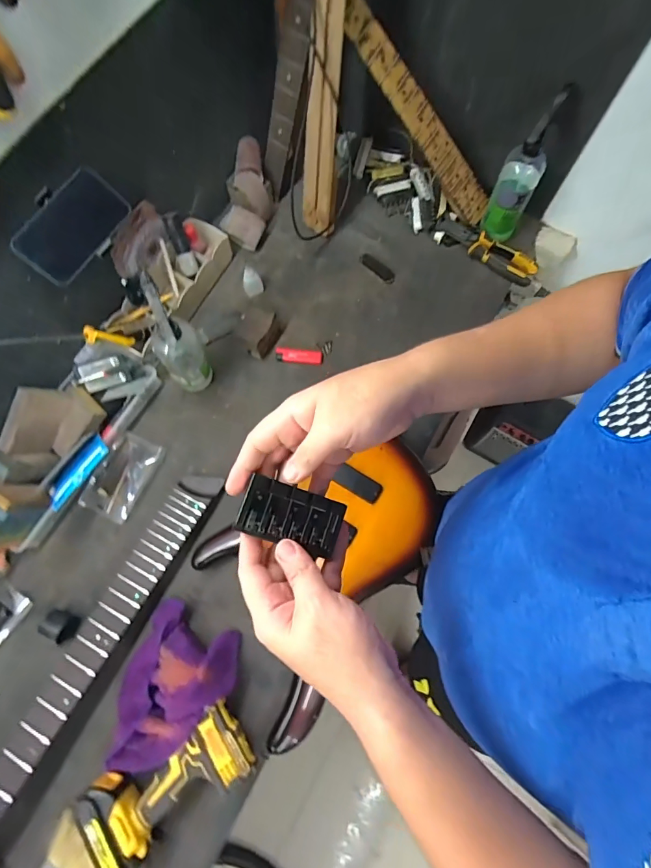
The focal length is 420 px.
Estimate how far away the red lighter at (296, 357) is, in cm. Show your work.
Edges: (275, 354), (323, 358)
Actual span ≈ 8.8 cm
Span in the image = sqrt((323 - 275)^2 + (358 - 354)^2) = 48 px
Depth = focal length * actual span / span in the image = 420 * 8.8 / 48 = 77.0 cm
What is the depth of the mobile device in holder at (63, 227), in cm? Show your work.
Edges: (111, 186), (33, 270)
Actual span ≈ 14.9 cm
Span in the image = sqrt((111 - 33)^2 + (270 - 186)^2) = 115 px
Depth = focal length * actual span / span in the image = 420 * 14.9 / 115 = 54.4 cm
